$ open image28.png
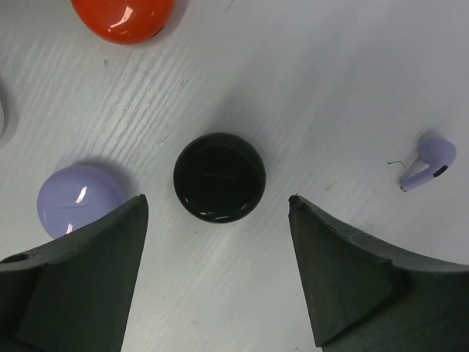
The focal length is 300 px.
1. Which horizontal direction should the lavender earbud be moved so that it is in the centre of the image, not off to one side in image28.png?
left
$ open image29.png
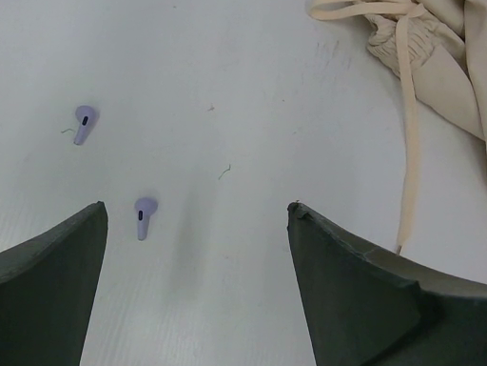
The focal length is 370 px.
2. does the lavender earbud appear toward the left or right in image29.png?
left
